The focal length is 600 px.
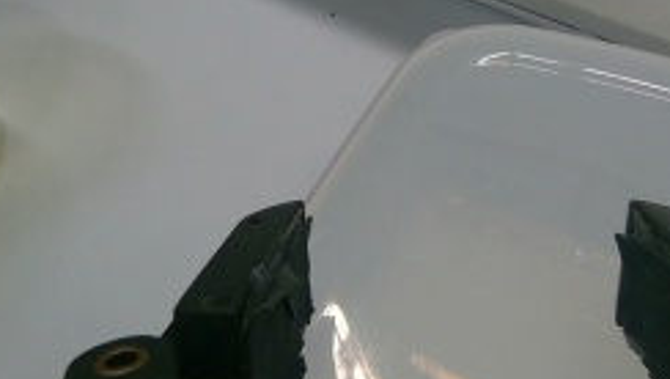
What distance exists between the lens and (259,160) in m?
0.223

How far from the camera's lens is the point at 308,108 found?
0.235m

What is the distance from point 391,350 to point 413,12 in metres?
0.155

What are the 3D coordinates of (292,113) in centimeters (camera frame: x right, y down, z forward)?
(-1.5, -2.9, 23.5)

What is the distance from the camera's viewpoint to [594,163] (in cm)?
19.9

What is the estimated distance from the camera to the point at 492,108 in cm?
22.1

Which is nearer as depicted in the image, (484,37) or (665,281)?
(665,281)

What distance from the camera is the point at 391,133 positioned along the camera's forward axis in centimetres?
22.1

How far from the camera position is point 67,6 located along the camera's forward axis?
0.974ft

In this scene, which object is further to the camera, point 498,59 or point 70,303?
point 498,59

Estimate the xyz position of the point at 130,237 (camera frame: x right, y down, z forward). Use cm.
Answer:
(-6.8, 1.6, 21.1)

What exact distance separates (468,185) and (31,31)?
21.1 cm

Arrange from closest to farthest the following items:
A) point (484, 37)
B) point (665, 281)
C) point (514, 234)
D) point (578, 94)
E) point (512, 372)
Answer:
point (665, 281) < point (512, 372) < point (514, 234) < point (578, 94) < point (484, 37)

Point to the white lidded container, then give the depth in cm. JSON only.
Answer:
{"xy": [599, 281], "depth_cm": 17.2}

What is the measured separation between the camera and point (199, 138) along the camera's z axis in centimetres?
23.4

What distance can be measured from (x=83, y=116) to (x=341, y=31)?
10.9 centimetres

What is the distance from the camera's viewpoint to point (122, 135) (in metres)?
0.240

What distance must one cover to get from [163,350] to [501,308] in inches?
4.84
